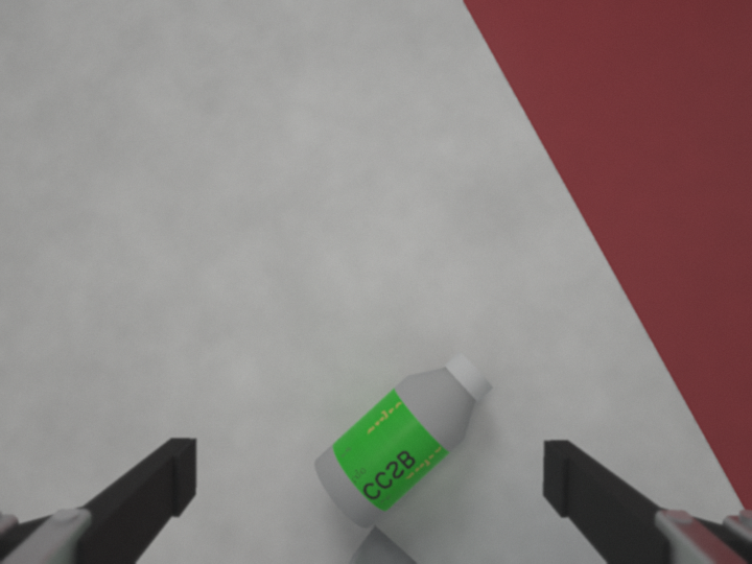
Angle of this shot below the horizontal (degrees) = 76
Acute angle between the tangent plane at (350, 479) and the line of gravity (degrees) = 85
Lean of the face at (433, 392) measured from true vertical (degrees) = 55
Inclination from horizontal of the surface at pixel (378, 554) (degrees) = 90
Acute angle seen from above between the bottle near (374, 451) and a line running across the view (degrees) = 42
